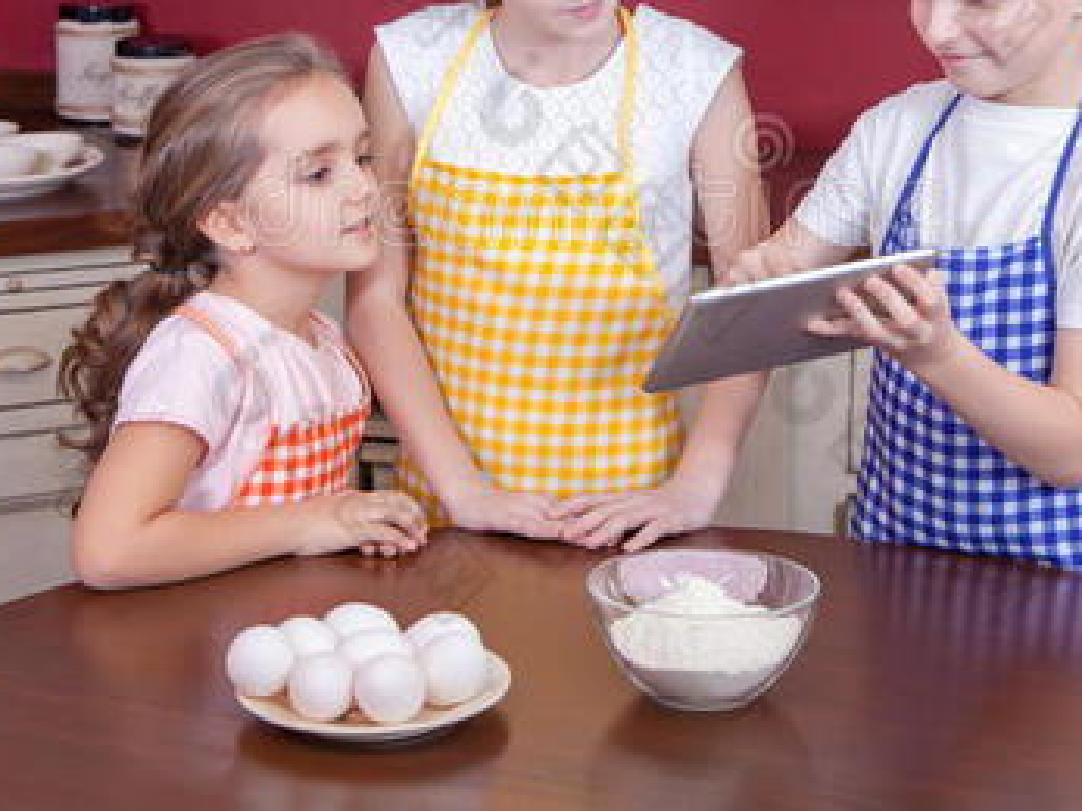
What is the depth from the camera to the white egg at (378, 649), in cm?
131.6
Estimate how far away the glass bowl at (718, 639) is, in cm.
132.5
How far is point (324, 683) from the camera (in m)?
1.29
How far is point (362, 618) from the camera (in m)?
1.36
